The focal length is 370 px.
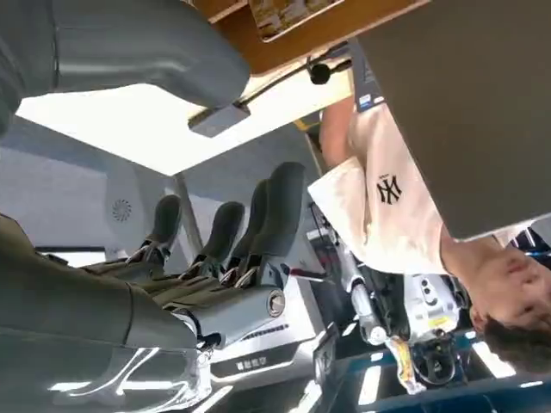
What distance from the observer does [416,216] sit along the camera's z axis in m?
0.83

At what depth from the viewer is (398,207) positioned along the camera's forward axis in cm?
85.2

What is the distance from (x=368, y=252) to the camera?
2.936 feet

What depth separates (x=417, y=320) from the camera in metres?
1.88

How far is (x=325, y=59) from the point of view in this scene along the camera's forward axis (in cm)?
45.3

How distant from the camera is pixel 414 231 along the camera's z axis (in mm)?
827

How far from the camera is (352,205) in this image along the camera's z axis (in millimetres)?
917
